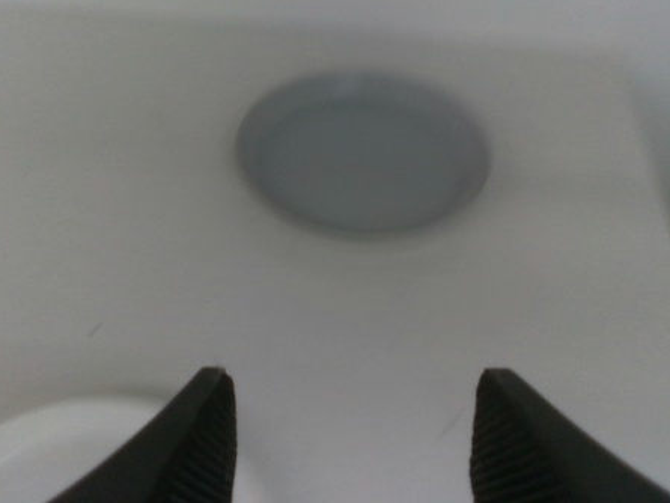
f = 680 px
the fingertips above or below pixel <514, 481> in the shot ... above
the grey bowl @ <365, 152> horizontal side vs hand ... right
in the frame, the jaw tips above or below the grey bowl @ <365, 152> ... below
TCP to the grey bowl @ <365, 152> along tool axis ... 38.9 cm
